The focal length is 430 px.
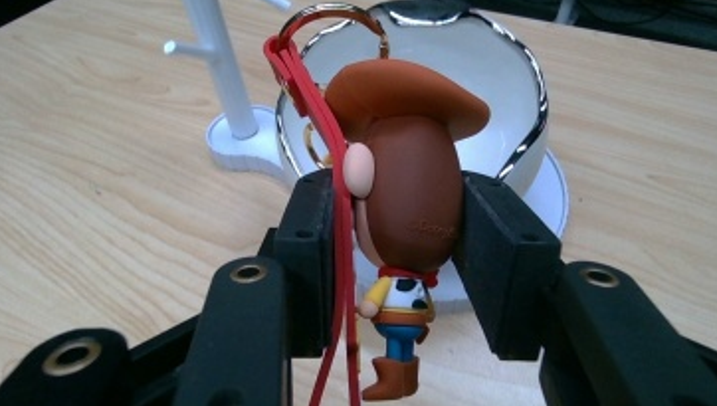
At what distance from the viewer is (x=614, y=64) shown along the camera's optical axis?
1.174 feet

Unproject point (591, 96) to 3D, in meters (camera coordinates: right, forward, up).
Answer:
(0.185, 0.334, 0.085)

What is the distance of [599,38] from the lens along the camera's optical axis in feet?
1.26

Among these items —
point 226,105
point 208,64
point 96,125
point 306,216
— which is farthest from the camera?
point 96,125

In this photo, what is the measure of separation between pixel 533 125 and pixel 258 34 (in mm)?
330

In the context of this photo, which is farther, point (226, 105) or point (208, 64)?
point (226, 105)

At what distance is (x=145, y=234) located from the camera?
0.928 ft

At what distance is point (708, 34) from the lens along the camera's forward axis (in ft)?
5.02

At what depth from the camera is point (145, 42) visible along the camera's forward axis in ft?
1.46

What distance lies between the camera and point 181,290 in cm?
25.4

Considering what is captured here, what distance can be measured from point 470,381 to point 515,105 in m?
0.14

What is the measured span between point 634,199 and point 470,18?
0.529 feet

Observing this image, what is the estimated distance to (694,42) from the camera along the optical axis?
1.50 meters

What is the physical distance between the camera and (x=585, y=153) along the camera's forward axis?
29.6 cm

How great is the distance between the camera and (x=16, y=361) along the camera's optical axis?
23.5 centimetres

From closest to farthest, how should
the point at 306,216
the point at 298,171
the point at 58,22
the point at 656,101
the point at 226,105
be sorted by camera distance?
the point at 306,216
the point at 298,171
the point at 226,105
the point at 656,101
the point at 58,22

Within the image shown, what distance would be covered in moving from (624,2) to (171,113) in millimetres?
1979

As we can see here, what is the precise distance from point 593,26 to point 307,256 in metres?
1.91

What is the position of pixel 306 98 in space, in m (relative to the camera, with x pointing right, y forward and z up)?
(-0.012, 0.100, 0.025)

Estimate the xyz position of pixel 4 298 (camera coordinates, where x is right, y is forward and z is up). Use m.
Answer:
(-0.216, 0.261, -0.058)

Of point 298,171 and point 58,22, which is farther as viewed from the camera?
point 58,22

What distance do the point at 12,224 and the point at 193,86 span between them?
17.7cm

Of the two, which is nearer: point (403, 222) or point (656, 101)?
point (403, 222)
